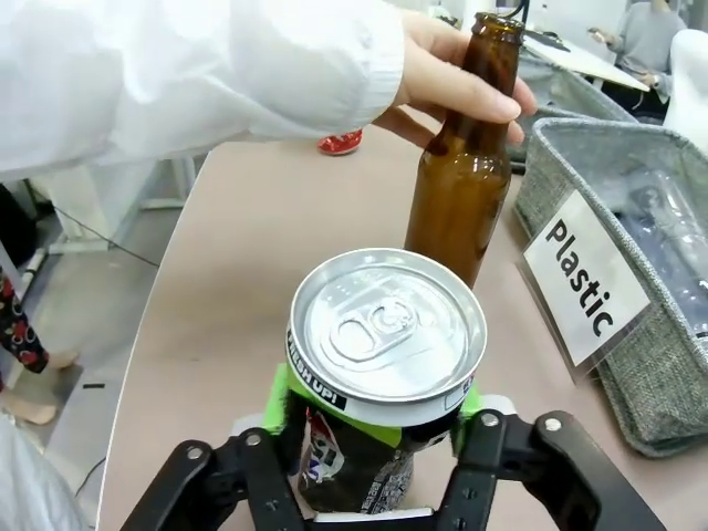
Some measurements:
the spot at pixel (134, 21) depth estimate (m) = 0.127
the spot at pixel (685, 409) depth estimate (m) = 0.158
the spot at pixel (660, 257) depth estimate (m) = 0.332
the spot at pixel (35, 294) depth estimate (m) = 1.319
